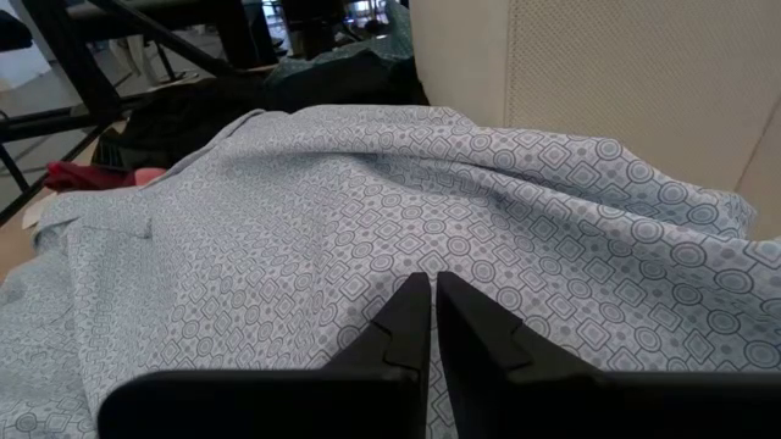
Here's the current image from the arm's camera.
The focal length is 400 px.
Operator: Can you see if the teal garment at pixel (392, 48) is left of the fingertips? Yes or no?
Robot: Yes
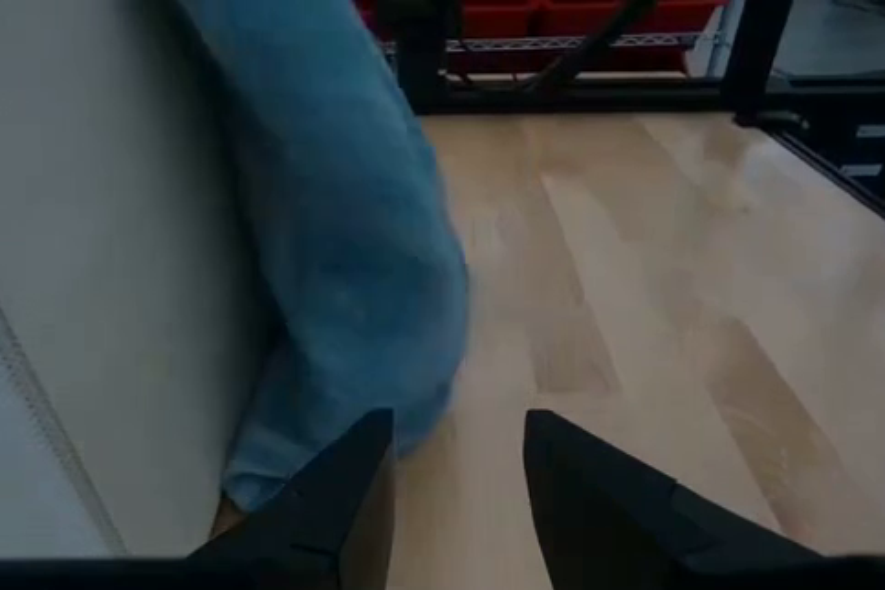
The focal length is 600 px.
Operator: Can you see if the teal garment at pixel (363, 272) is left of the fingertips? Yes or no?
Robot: Yes
